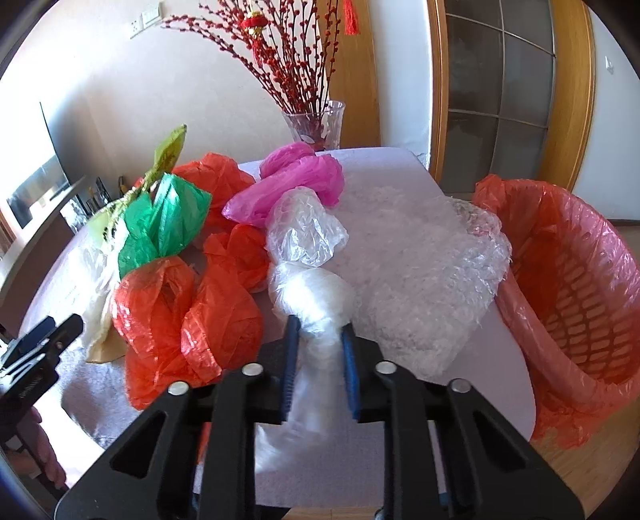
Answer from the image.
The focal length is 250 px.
(1) Which is further off, point (305, 115) or point (329, 394)?
Solution: Point (305, 115)
(2) Could you work out the distance between point (115, 223) and point (398, 172)?
Solution: Approx. 33.4 centimeters
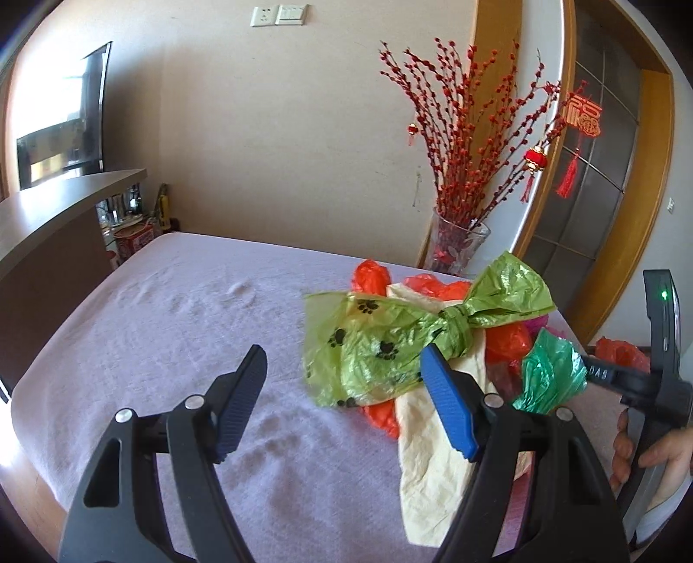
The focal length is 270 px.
(3) Which is further off, point (365, 433) or point (432, 357)?
Solution: Point (365, 433)
(4) Could you work out the distance between point (154, 407) and point (146, 296)?
Solution: Approx. 14.9 centimeters
